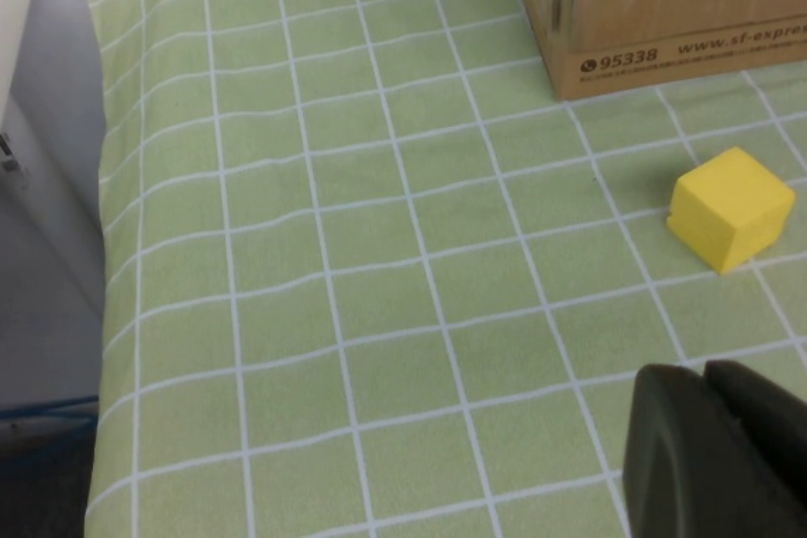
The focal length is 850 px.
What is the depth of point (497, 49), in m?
0.512
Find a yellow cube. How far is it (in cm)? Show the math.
Pixel: (733, 209)
Endpoints: (693, 249), (764, 166)
Apparent span = √((764 - 693)² + (249 - 166)²) = 109 px
Real span ≈ 4.9 cm
Depth = focal length × real span / apparent span = 850 × 4.9 / 109 = 38.2 cm
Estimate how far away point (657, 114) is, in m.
0.463
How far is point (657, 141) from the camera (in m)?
0.451
